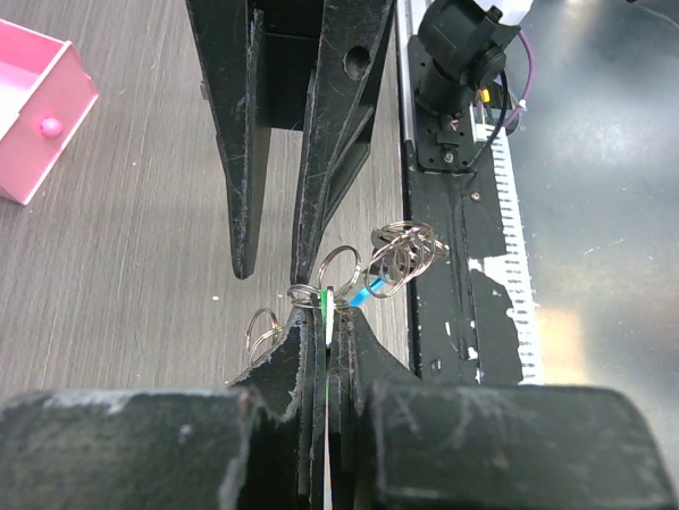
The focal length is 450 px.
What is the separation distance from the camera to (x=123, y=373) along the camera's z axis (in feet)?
1.300

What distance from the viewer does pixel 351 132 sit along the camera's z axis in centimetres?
16.5

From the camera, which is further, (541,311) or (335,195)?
(541,311)

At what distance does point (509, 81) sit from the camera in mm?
578

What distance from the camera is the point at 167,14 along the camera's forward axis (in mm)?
546

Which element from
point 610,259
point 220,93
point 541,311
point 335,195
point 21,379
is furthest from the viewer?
point 610,259

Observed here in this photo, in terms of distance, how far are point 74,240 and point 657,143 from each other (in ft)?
2.280

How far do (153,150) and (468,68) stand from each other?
0.335 m

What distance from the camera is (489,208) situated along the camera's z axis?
0.503 m

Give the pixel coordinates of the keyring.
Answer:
(404, 249)

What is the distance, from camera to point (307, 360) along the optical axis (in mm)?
96

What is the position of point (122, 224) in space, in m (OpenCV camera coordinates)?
(-0.218, -0.031, 0.445)

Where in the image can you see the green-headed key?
(327, 308)

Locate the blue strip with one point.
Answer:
(374, 289)

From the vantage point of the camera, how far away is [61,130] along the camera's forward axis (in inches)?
17.19

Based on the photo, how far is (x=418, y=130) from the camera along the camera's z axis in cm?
52.0

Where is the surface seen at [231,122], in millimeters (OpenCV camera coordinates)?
(-36, -44, 149)

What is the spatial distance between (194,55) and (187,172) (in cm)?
16.0

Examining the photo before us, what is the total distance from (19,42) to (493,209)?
522mm
